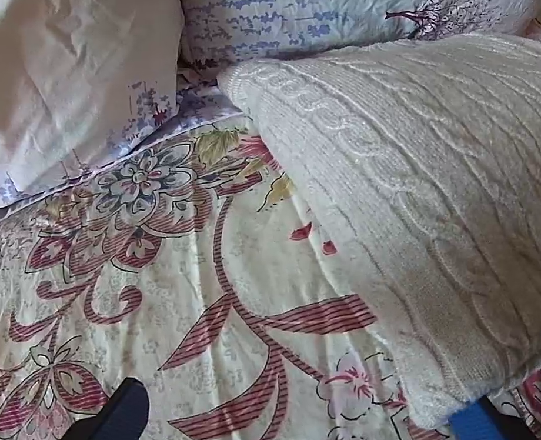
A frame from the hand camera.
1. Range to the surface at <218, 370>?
13 cm
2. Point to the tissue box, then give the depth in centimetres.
can't see any tissue box
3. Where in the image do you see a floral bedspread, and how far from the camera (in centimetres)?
<206, 356>, 13 cm
